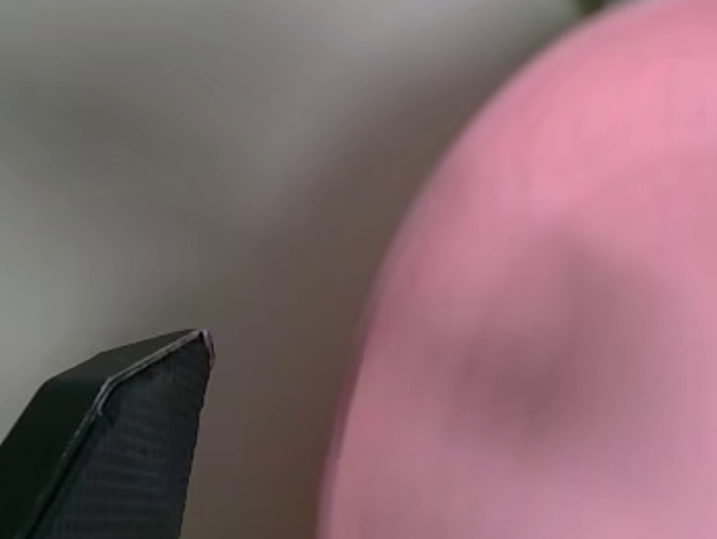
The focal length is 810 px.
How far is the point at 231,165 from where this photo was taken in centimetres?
14.7

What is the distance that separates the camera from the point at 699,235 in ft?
0.554

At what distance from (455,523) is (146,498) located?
63mm

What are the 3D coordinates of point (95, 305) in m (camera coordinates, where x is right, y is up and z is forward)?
(-0.041, -0.006, 0.130)

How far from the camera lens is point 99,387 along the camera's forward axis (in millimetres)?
76

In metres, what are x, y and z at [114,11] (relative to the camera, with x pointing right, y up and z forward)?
(-0.044, 0.047, 0.152)

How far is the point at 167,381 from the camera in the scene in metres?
0.087

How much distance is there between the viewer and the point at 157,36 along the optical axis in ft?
0.501

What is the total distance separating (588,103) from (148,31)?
83 mm

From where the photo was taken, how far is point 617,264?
158mm

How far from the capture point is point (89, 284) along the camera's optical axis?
132mm

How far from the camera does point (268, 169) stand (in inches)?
5.82

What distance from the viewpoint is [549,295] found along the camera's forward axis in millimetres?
149

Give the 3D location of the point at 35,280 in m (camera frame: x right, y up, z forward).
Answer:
(-0.050, -0.002, 0.130)

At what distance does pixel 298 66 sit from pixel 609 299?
7.5 cm

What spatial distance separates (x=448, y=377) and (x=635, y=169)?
63 mm

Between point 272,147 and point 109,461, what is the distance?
0.087 metres

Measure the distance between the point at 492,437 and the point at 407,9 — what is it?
0.093 meters
